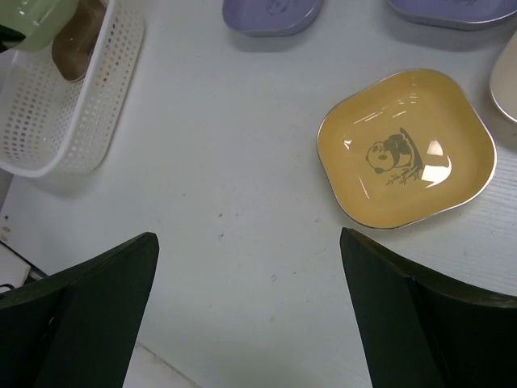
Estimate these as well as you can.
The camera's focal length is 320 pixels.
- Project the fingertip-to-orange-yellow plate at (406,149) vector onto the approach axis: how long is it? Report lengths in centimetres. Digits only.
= 16.6
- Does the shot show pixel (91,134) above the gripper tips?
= Yes.
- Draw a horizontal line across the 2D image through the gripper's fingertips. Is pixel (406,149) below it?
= No.
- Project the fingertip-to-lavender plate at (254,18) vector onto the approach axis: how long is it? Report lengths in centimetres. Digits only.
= 39.7
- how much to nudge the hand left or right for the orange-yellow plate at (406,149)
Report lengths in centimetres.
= right by 15.7
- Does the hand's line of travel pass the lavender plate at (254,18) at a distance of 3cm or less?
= No.
